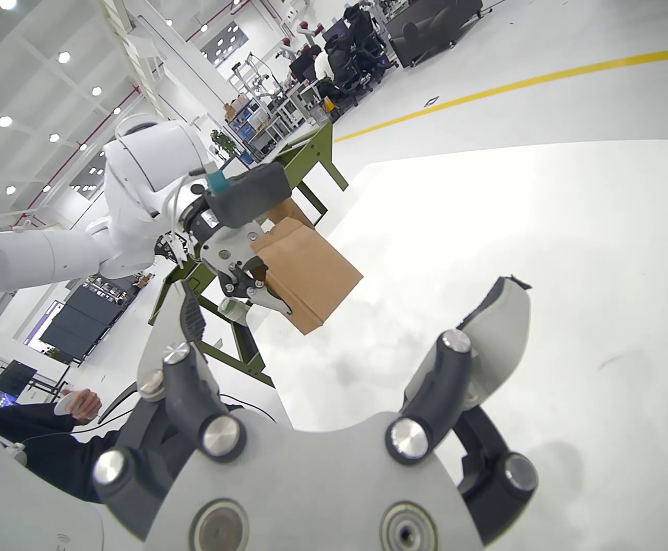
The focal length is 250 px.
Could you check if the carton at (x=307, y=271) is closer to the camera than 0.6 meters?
yep
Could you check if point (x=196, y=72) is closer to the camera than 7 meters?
yep
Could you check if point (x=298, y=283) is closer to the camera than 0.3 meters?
yep
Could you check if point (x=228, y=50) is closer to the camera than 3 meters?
nope
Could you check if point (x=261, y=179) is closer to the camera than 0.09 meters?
nope
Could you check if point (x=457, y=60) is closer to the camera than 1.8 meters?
nope
